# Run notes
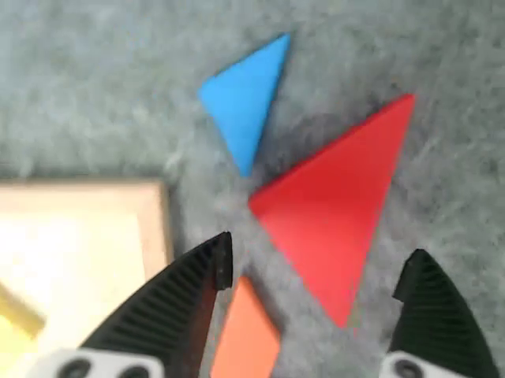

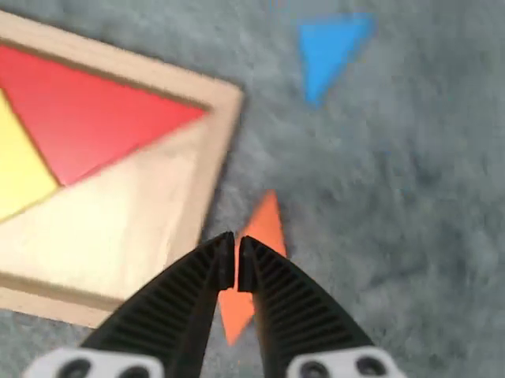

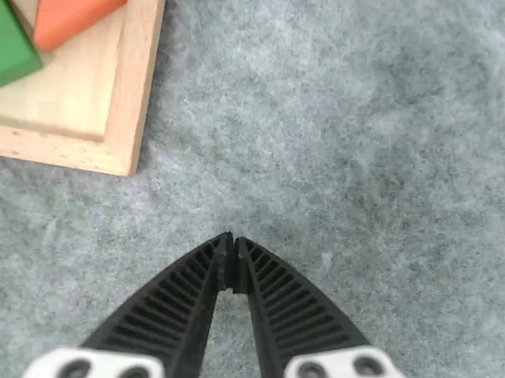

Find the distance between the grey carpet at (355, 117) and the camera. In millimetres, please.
137 millimetres
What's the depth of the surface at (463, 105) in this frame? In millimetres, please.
142 millimetres
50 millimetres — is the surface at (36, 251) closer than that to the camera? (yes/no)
no
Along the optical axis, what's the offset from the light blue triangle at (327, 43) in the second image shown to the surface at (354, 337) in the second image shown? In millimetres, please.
-81 millimetres
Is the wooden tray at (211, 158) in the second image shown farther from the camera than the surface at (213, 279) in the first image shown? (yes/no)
yes
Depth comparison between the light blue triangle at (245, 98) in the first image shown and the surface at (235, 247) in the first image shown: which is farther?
the surface at (235, 247) in the first image shown
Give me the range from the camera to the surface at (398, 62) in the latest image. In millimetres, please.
139 millimetres
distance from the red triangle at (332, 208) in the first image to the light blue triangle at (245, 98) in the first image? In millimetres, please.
53 millimetres
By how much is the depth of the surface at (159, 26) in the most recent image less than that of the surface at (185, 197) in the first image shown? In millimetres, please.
27 millimetres
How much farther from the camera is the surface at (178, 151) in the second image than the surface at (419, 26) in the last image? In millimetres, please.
26 millimetres
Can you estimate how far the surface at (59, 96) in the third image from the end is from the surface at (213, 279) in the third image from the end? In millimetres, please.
93 millimetres
